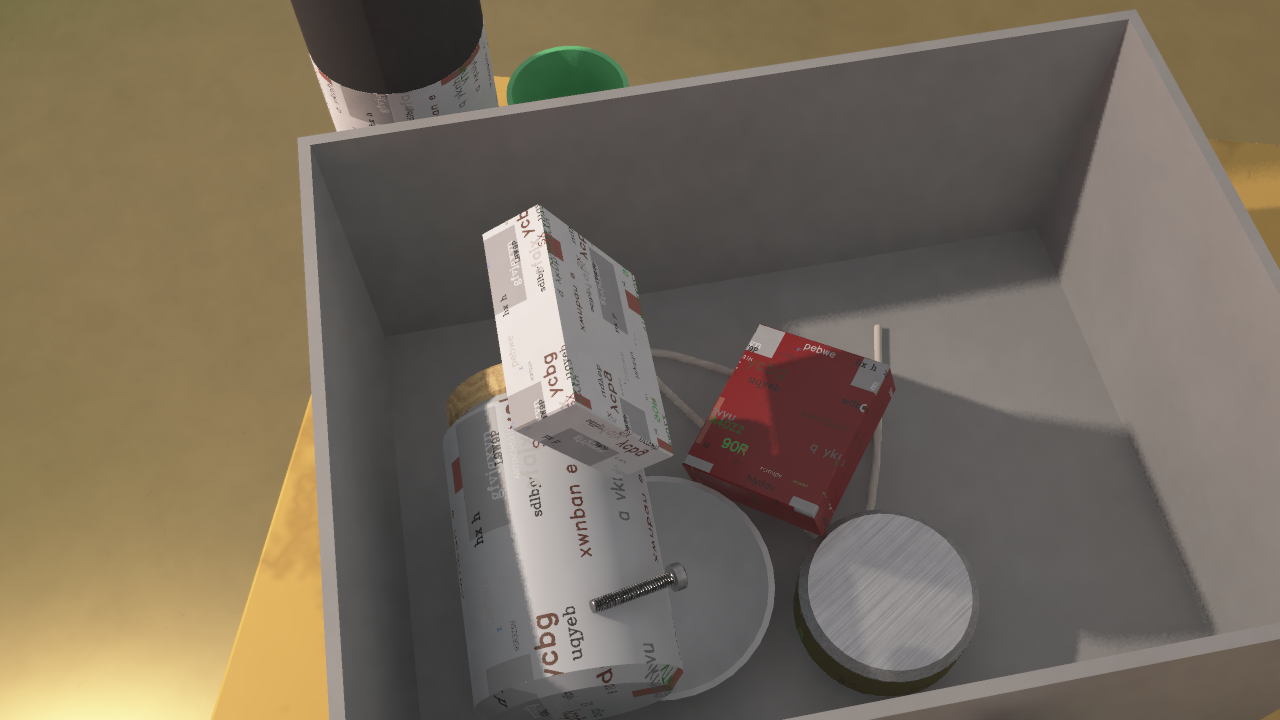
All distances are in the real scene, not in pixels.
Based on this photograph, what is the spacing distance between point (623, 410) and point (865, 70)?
0.214 m

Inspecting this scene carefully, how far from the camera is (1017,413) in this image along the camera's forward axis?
65.6 cm

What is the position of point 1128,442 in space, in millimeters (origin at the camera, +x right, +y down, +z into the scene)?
(262, 44, 646)

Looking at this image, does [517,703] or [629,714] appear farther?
[629,714]

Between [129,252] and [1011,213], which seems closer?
[1011,213]

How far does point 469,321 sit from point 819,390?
0.214m

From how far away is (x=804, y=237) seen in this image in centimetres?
68.1

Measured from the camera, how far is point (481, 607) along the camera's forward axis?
49.7 centimetres

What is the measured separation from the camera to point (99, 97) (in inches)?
64.41

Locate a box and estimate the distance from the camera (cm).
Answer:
(791, 427), 58.8 cm

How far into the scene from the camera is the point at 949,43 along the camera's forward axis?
568mm

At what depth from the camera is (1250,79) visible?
1612 mm

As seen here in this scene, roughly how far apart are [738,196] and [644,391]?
0.172 meters

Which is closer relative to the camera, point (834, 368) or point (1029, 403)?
point (834, 368)

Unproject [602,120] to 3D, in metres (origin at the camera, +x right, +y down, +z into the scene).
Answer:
(-0.018, -0.113, 0.567)

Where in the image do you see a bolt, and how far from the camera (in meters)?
(643, 588), 0.486 meters

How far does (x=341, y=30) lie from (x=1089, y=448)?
0.436 meters

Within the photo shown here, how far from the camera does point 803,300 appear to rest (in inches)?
27.39

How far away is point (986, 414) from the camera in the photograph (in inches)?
25.84
